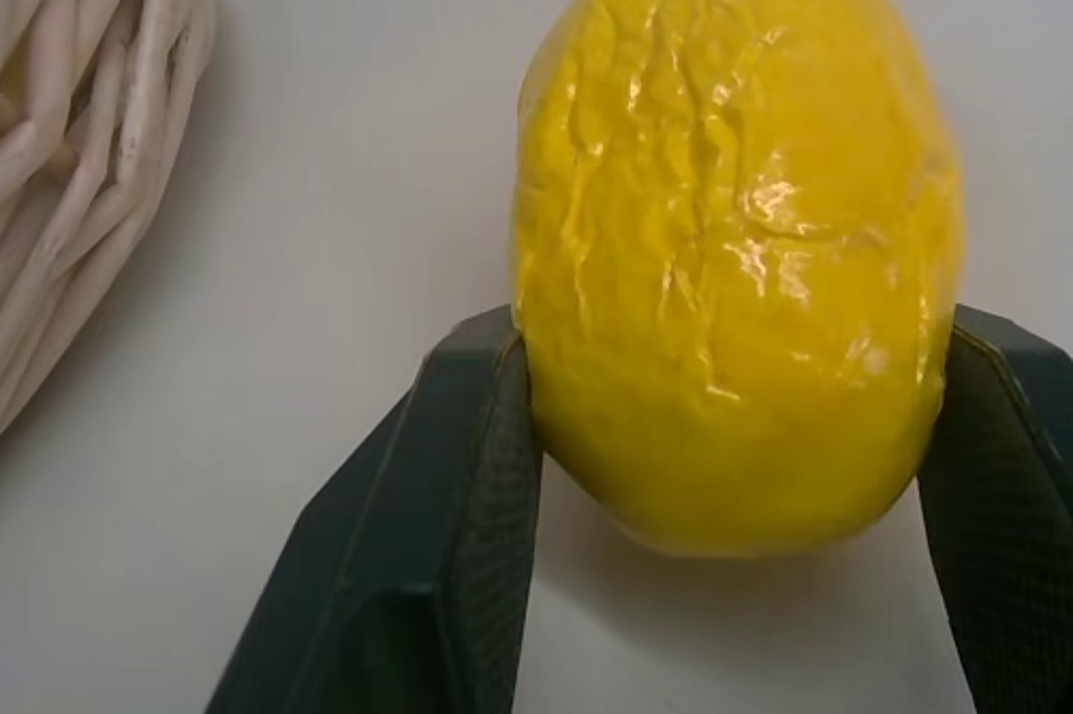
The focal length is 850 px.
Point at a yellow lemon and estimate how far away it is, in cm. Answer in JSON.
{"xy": [740, 184], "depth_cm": 7.6}
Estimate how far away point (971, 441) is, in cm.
7.8
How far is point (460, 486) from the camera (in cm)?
6.3
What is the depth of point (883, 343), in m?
0.07
